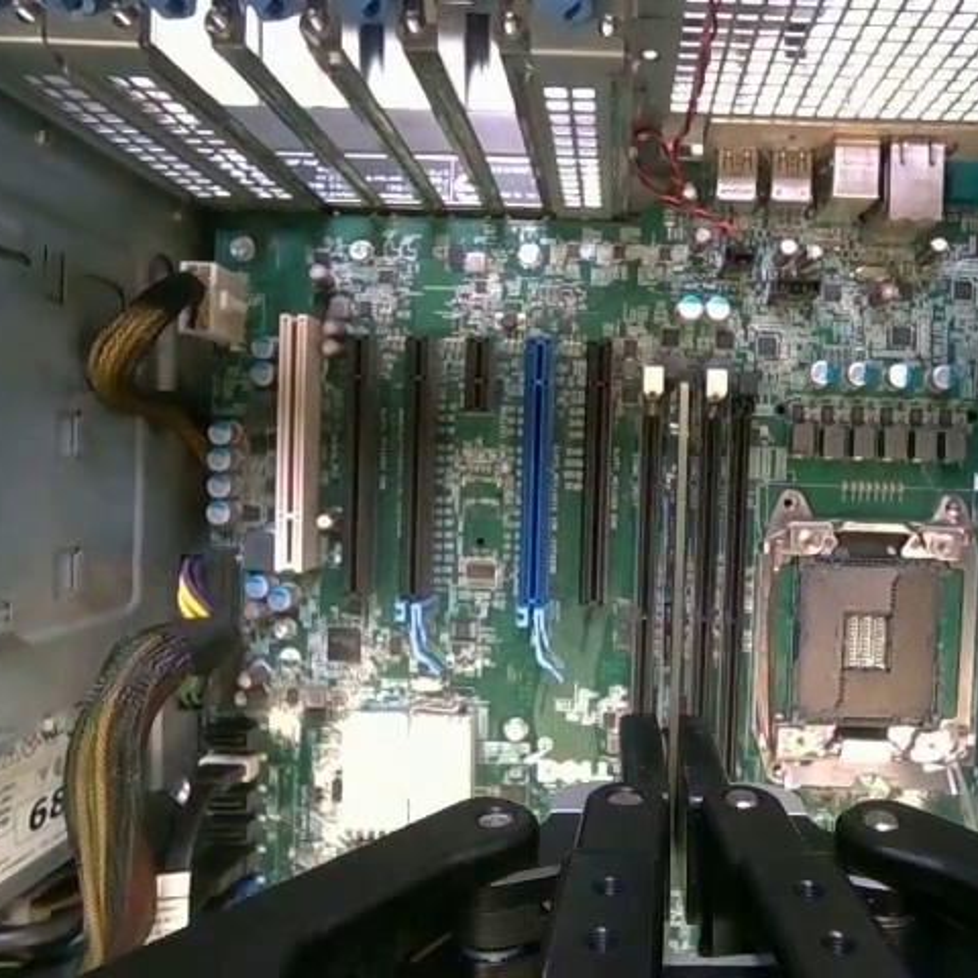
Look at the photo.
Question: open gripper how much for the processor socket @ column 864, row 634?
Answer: Approx. 7.7 cm

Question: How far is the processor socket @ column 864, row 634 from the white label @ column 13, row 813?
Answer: Approx. 25.6 cm

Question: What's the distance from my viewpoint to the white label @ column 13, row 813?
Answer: Approx. 20.5 cm

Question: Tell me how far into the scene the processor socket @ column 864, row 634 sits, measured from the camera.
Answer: Approx. 27.8 cm

